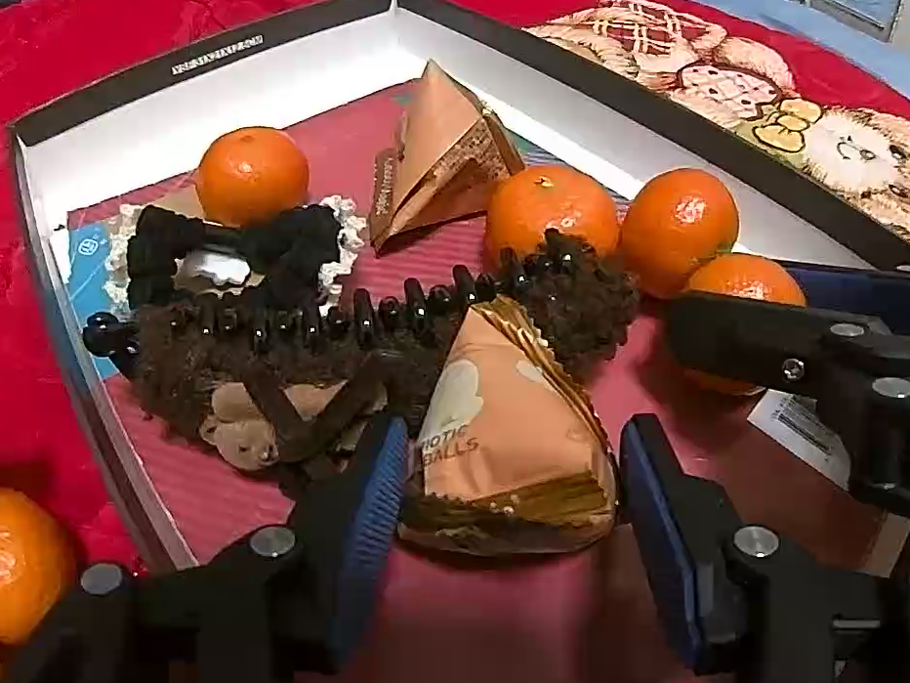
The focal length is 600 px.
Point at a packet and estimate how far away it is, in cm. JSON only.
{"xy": [515, 471], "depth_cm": 10.3}
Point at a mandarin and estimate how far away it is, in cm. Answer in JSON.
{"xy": [255, 171], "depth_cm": 17.2}
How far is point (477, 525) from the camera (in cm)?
10.5
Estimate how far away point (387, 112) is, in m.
0.252
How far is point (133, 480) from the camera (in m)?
0.101
